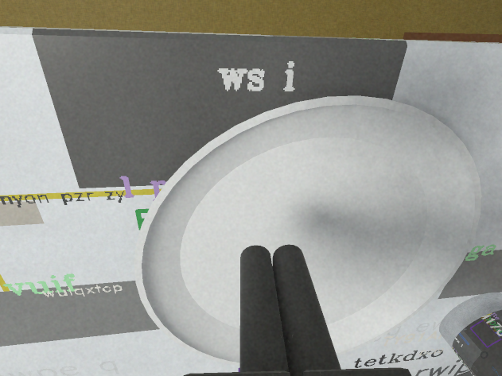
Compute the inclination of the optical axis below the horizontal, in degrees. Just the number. 59
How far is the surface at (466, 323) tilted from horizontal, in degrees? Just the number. 89
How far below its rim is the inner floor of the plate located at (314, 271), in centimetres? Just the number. 1.2
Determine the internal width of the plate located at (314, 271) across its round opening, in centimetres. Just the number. 18.6
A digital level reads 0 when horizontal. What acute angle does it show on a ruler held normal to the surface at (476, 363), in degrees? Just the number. 0
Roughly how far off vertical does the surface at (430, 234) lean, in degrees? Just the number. 66
